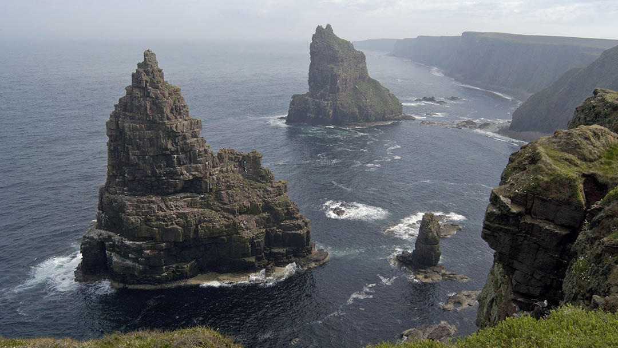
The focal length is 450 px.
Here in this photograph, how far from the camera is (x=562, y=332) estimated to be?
3428 cm

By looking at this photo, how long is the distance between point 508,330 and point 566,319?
14.8 feet

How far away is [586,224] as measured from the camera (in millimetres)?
41219

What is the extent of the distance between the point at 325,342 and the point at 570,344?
5146 centimetres

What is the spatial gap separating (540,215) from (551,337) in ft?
45.3

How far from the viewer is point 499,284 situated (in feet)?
174

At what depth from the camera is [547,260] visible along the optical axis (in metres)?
44.2

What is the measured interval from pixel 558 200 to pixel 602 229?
5212 millimetres

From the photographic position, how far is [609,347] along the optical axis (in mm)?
31422

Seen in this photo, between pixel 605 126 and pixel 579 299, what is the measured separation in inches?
1095

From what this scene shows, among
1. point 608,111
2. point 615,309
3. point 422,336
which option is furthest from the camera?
point 422,336

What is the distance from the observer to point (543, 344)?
3419 cm

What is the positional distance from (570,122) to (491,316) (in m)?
33.2

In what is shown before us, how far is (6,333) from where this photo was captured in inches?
3036

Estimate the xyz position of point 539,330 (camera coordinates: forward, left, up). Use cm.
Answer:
(3603, -1837, -1248)

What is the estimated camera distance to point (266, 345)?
3056 inches

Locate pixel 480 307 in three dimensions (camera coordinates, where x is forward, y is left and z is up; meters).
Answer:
(59.66, -22.71, -17.65)

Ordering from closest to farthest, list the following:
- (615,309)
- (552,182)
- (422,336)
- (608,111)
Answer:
(615,309), (552,182), (608,111), (422,336)

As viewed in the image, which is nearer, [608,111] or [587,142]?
[587,142]

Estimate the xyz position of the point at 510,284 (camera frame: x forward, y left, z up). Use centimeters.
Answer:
(4909, -2186, -1203)

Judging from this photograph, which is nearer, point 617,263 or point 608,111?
point 617,263

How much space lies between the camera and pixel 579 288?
38.9 metres

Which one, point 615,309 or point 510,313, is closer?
point 615,309
